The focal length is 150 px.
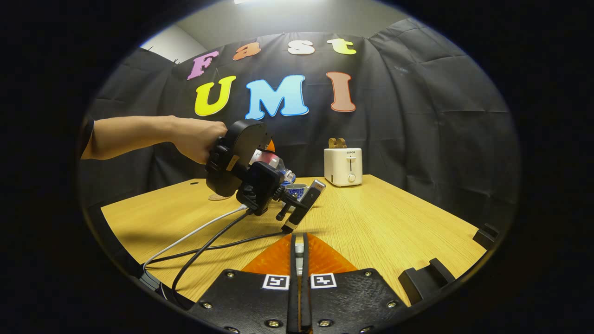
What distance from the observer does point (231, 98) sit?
0.711m

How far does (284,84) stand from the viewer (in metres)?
0.696

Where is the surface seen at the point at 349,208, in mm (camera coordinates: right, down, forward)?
(128, 108, 341)

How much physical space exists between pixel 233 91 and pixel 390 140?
94.1cm

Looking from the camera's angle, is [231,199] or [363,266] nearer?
[363,266]

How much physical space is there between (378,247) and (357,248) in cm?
3.6

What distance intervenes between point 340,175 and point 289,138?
355mm

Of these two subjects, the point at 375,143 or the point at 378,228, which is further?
the point at 375,143

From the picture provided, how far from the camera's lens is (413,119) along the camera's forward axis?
53.3 cm

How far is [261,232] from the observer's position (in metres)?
0.262

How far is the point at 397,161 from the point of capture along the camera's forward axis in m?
0.646

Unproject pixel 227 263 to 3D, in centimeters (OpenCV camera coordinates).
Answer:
(-10.1, 15.1, 15.5)

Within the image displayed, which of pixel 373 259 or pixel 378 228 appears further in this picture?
pixel 378 228

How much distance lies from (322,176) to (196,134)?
0.672m

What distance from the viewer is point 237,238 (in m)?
0.233

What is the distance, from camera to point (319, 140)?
2.439 feet

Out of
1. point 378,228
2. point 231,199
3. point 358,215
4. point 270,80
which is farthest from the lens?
point 270,80

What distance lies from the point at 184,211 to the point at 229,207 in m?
0.151

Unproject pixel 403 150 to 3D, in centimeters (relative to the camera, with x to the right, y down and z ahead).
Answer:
(53.8, -11.3, 61.0)

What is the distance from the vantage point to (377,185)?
0.529m

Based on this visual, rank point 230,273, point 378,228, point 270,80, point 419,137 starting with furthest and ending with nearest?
1. point 270,80
2. point 419,137
3. point 378,228
4. point 230,273

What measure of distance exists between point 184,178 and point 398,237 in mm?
1066

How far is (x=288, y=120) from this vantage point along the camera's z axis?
2.390ft
